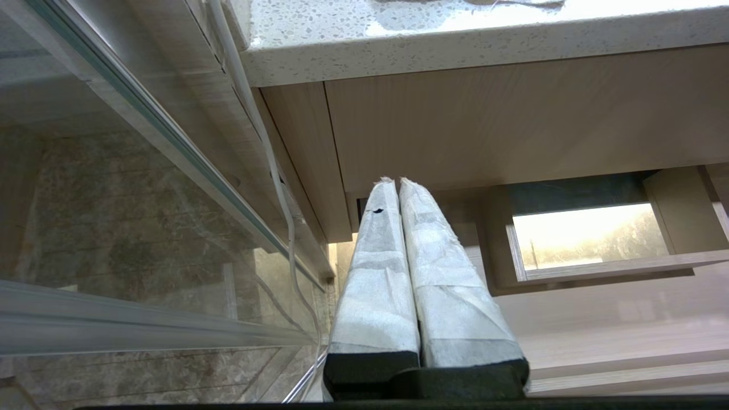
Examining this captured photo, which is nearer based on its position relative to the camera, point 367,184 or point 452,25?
point 452,25

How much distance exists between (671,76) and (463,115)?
7.83 inches

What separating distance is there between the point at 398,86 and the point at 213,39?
167 millimetres

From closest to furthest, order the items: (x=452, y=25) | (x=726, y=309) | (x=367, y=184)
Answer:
(x=452, y=25)
(x=367, y=184)
(x=726, y=309)

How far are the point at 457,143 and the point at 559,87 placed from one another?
12.3 cm

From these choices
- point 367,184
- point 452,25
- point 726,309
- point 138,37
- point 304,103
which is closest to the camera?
point 138,37

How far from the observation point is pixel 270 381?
0.85m

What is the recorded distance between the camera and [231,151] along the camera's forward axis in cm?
30.6

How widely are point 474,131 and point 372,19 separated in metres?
0.21

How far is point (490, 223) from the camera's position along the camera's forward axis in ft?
2.31

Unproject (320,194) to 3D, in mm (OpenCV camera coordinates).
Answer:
(-66, -26, 558)

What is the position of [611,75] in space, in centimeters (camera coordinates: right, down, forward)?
(23.4, -12.8, 34.3)

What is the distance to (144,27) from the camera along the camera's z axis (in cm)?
19.5

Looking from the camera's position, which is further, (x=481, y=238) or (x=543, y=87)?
(x=481, y=238)

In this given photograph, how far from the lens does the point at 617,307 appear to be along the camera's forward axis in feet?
2.25

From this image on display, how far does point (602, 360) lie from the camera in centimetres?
65.3

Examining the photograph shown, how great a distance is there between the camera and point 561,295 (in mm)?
694

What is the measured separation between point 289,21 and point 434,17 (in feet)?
0.33

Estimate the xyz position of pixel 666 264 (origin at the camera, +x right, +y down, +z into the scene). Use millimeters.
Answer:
(516, 90, 619)

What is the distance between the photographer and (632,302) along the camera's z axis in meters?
0.69

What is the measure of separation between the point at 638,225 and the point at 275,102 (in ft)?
2.52

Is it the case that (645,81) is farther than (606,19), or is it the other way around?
(645,81)

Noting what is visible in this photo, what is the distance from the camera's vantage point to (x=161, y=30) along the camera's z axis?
0.20 m
